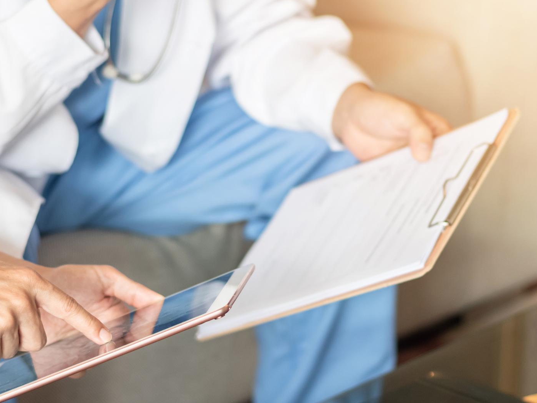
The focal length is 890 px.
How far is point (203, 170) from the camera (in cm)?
100.2
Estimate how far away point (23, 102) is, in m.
0.78
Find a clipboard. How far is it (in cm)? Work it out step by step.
Pixel: (433, 221)
Opposite edges: (199, 339), (519, 117)
Span in pixels = √((519 − 199)² + (339 − 117)²) = 389 px
Real span ≈ 32.7 cm
Depth = focal length × real span / span in pixels = 890 × 32.7 / 389 = 74.8 cm
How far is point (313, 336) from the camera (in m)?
0.96
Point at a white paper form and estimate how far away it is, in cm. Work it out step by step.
Pixel: (357, 228)
Opposite edges: (197, 334), (507, 114)
Span in pixels = √((507 − 197)² + (334 − 114)²) = 380 px
Real span ≈ 34.3 cm
Depth = focal length × real span / span in pixels = 890 × 34.3 / 380 = 80.3 cm
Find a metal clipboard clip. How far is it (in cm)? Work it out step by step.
Pixel: (465, 189)
Opposite edges: (432, 227), (490, 144)
Span in pixels = √((490 − 432)² + (227 − 144)²) = 101 px
Real span ≈ 8.6 cm
Depth = focal length × real span / span in pixels = 890 × 8.6 / 101 = 75.8 cm
